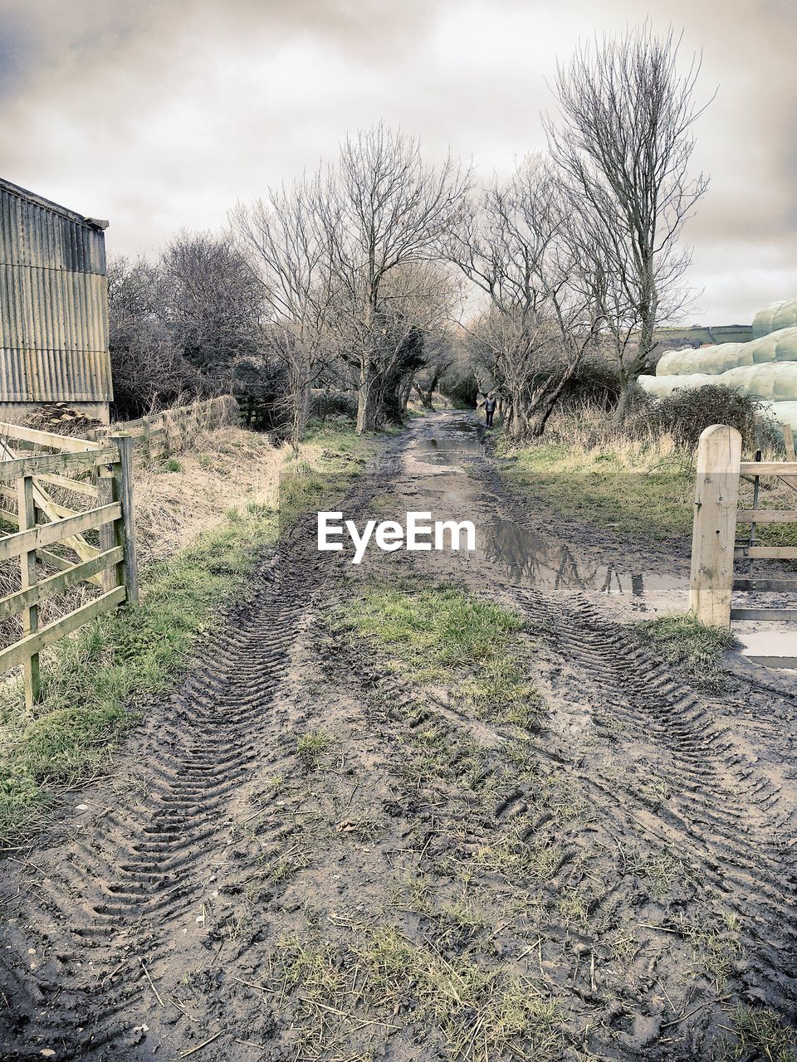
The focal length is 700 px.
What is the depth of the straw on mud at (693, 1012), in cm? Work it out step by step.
Opposite edges: (660, 1026), (730, 995)
True span ~ 27.9 cm
Apparent span = sqrt((730 - 660)**2 + (1026 - 995)**2) = 77 px
Distance = focal length * true span / apparent span = 700 * 27.9 / 77 = 253.6 cm
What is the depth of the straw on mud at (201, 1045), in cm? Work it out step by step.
Opposite edges: (180, 1057), (224, 1030)
True span ~ 17.8 cm
Apparent span = sqrt((224 - 180)**2 + (1057 - 1030)**2) = 52 px
Distance = focal length * true span / apparent span = 700 * 17.8 / 52 = 239.6 cm
